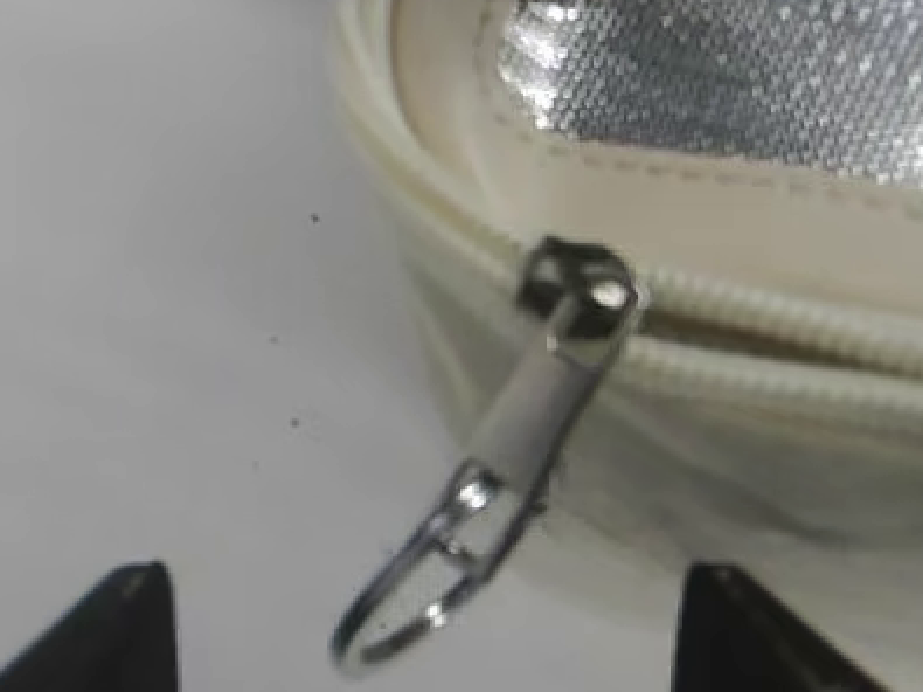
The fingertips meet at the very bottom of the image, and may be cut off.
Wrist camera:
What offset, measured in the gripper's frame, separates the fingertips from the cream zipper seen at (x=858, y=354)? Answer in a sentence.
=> Relative to the jaws and in their own frame, the cream zipper seen at (x=858, y=354) is 37 millimeters to the right, 39 millimeters up and 8 millimeters back.
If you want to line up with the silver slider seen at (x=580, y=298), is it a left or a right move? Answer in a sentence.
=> To bring the tool in line with the silver slider seen at (x=580, y=298), nudge it right.
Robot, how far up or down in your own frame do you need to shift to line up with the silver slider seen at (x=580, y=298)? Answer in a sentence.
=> In the wrist camera image, the vertical offset of the silver slider seen at (x=580, y=298) from the gripper's pointing line is 42 millimeters up.
